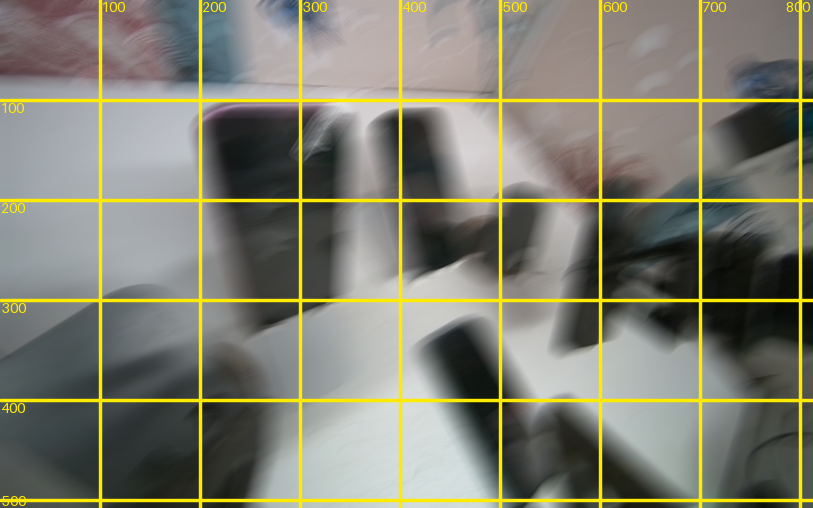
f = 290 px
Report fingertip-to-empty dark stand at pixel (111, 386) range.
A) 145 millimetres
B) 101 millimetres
A)
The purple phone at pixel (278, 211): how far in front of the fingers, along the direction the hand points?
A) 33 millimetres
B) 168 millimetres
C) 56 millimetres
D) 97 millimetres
D)
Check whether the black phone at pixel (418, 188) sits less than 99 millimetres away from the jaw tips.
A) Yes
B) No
B)
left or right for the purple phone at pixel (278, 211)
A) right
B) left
B)
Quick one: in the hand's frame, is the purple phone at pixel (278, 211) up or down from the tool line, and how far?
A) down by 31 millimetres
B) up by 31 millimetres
B)
